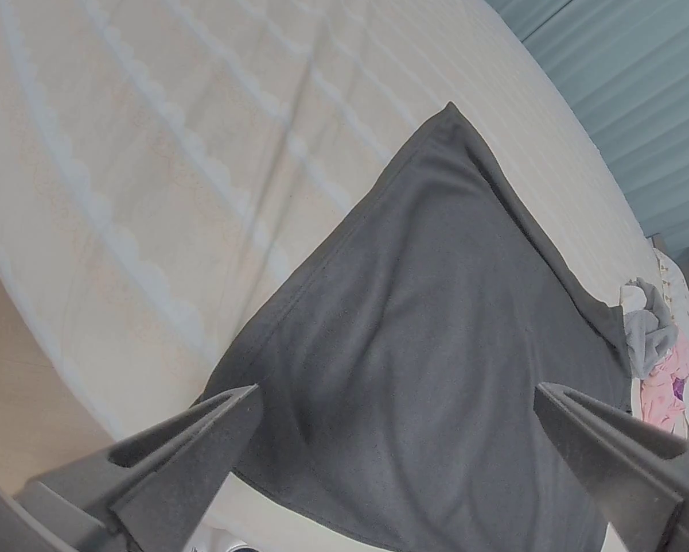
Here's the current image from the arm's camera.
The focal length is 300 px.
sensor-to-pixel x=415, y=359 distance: 22.2 centimeters
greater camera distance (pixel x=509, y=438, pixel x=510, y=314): Pixel x=510, y=314
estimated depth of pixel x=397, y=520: 17.7 centimeters
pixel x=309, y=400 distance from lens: 18.1 centimeters
